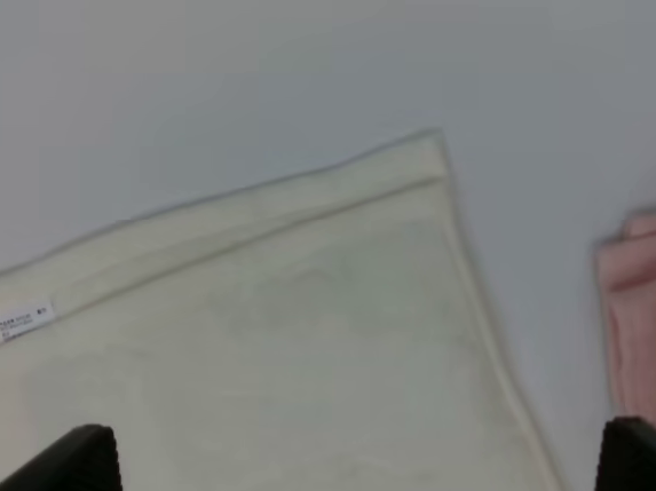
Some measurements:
* **left or right from the jaws to the pink towel located at (648, 271):** right
* **the cloth located at (282, 346) lateral side relative to the gripper:** left
* **the white label located at (15, 321) side relative to gripper (left/right):** left
* **forward reach from fingertips to the white label located at (15, 321) (mm):** 169
